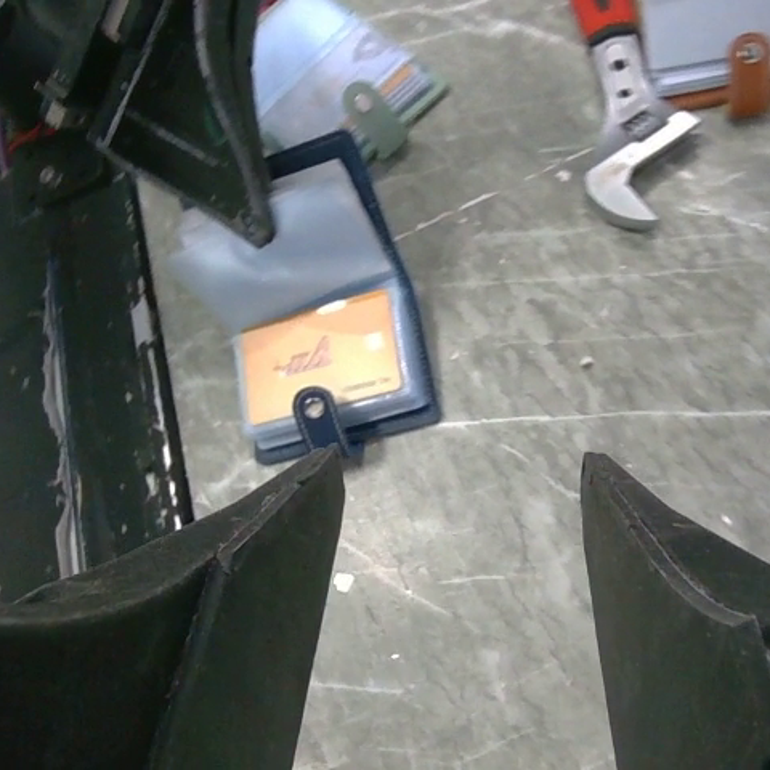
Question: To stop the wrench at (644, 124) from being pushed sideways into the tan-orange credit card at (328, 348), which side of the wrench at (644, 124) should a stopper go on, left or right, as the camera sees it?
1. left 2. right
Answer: 1. left

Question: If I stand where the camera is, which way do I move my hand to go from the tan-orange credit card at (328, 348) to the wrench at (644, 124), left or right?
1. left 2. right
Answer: 2. right

